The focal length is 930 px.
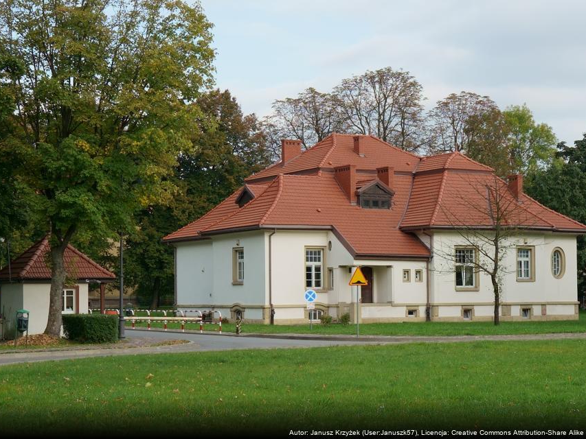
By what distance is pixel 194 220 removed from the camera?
64858 mm

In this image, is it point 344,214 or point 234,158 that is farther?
point 234,158

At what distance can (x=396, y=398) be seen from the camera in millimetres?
13454

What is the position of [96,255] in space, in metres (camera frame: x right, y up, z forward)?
(-13.31, -2.44, 63.57)

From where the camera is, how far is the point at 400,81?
66.3 m

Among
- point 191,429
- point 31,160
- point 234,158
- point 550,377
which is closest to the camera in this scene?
point 191,429

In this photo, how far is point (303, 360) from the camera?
67.2ft

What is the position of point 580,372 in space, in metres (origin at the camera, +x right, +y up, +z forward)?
(5.23, -2.78, 16.89)

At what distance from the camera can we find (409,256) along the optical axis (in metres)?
45.9

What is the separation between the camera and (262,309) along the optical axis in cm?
4436

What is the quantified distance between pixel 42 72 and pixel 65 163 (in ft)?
10.8

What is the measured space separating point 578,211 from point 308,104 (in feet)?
66.9

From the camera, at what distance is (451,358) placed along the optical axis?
66.6ft

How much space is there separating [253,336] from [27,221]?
9.53 metres

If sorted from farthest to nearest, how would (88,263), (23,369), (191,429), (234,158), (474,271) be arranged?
(234,158), (474,271), (88,263), (23,369), (191,429)

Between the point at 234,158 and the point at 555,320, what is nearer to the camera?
the point at 555,320

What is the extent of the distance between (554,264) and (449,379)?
36.7 m

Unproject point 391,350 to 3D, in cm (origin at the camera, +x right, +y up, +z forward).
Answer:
(243, -326, 2304)

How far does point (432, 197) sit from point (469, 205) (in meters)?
1.97

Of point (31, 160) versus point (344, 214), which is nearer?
point (31, 160)

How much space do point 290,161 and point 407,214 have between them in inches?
351

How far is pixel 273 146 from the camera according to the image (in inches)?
2716

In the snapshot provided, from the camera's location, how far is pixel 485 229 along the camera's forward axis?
46.5 m
